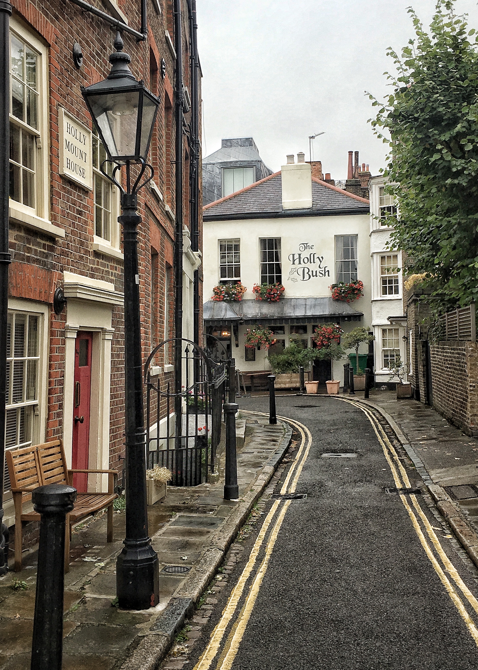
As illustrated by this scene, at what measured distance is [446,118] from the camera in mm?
10812

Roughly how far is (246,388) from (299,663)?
2441 cm

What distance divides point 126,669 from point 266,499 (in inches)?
200

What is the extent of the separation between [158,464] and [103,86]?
17.9ft

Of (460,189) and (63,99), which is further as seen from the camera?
(460,189)

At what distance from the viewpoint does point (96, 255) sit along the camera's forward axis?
7605 millimetres

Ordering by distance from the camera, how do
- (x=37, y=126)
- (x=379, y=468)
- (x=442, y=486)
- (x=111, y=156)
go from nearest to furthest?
(x=111, y=156) → (x=37, y=126) → (x=442, y=486) → (x=379, y=468)

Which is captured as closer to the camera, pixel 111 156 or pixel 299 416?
pixel 111 156

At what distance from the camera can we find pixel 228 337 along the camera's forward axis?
29297 millimetres

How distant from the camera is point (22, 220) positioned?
543 centimetres

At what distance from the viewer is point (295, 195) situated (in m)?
29.8

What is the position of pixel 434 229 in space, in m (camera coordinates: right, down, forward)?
(3.62, -1.95, 11.44)

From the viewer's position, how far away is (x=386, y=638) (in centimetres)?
418

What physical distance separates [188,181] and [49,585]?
15.8m

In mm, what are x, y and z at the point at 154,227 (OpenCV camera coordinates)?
(-1519, -1920, 11062)

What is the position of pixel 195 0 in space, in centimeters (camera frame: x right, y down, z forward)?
(-122, -942, 1736)

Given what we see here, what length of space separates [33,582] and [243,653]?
188 centimetres

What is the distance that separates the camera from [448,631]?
14.1ft

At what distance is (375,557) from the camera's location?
19.4ft

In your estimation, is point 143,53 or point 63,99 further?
point 143,53

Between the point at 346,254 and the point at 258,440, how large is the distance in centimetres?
1741

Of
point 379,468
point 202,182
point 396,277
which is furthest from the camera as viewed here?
point 202,182

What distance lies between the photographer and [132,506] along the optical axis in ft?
15.1
